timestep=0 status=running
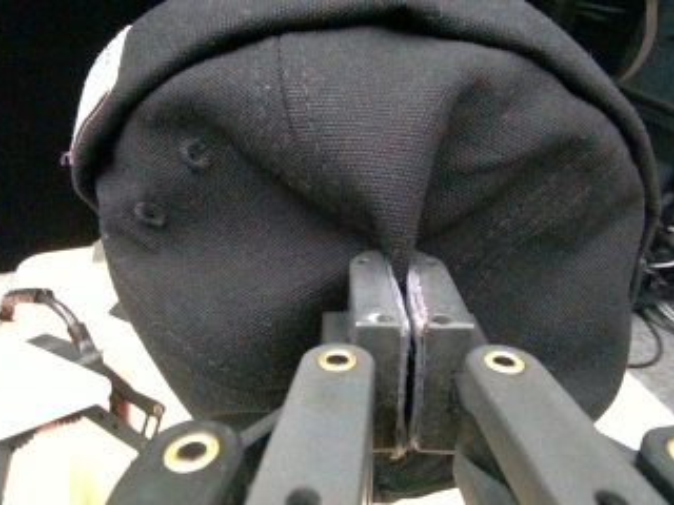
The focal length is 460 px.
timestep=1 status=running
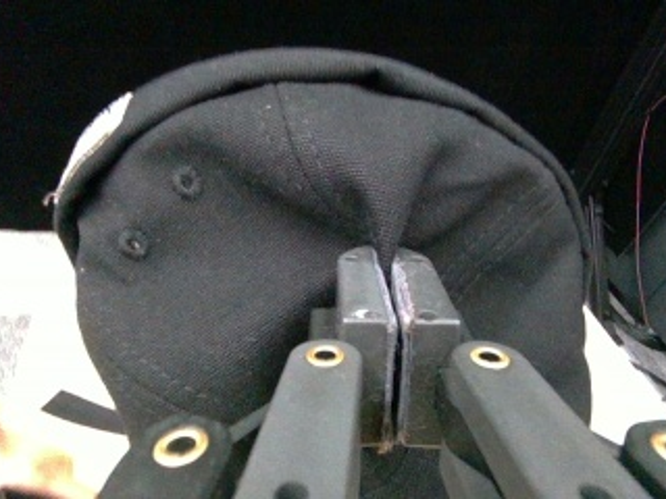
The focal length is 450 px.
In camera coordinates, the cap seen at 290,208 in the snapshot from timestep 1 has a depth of 10.6 cm.
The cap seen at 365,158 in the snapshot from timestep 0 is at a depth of 9.1 cm.
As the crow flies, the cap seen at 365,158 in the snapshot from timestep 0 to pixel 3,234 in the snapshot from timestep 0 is 133.7 cm.
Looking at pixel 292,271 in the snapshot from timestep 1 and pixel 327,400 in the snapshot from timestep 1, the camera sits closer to pixel 327,400 in the snapshot from timestep 1.
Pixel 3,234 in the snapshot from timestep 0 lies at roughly 113.9 cm from the camera.
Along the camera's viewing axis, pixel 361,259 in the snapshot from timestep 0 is 9.7 cm out.
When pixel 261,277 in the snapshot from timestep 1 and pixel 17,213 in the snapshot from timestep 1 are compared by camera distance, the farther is pixel 17,213 in the snapshot from timestep 1.
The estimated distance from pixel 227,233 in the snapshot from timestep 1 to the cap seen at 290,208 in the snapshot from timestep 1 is 1.8 cm.
